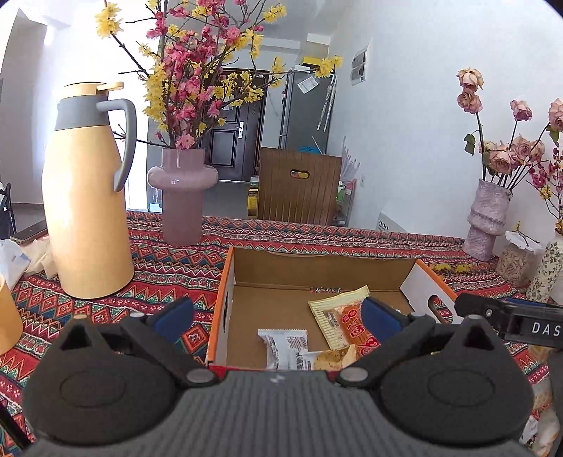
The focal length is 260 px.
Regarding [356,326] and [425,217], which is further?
[425,217]

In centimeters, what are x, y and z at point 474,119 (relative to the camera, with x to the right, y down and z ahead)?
(81.2, -47.7, 78.6)

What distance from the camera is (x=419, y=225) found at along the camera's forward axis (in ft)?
3.98

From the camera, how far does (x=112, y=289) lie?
0.34 meters

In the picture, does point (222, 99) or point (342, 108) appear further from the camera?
point (342, 108)

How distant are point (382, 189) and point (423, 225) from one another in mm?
525

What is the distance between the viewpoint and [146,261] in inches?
17.54

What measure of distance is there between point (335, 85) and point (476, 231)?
2690 mm

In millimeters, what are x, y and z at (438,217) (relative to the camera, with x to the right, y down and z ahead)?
(746, -77, 1061)

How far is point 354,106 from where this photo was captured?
2139 millimetres

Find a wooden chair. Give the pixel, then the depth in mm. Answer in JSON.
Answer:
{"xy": [299, 186], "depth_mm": 1249}

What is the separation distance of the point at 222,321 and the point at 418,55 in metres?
1.65

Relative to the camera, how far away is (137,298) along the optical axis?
34.0cm

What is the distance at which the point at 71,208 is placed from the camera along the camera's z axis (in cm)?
26.7

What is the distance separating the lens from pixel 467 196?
2.859ft

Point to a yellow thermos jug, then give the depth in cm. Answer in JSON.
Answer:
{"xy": [88, 197], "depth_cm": 27.7}

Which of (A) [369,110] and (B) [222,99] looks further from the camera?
(A) [369,110]

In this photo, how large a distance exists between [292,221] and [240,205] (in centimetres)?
232.4

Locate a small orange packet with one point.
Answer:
(334, 359)

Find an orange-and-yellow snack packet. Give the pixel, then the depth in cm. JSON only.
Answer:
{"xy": [347, 320], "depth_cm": 34.1}

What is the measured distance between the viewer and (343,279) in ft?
1.39

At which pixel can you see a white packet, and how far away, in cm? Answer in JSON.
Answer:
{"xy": [283, 346], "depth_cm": 28.4}
